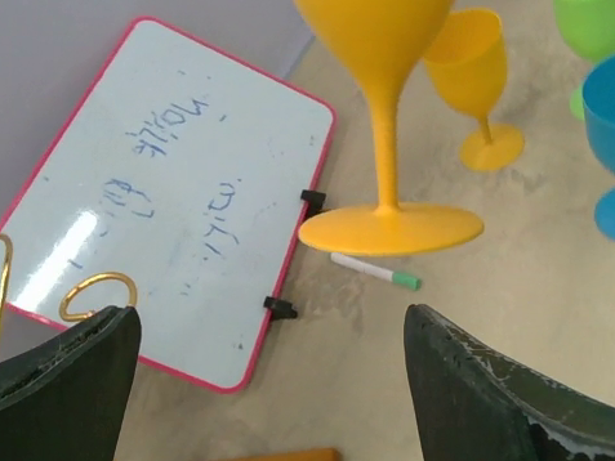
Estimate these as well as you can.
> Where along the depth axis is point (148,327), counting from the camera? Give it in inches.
Around 22.6 in
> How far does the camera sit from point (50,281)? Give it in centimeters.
Around 55.3 cm
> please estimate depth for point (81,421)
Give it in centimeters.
Around 10.9 cm
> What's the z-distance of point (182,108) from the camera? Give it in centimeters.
Around 69.0 cm
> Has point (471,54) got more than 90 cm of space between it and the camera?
No
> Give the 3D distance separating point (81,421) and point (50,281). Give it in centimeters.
Around 49.4 cm
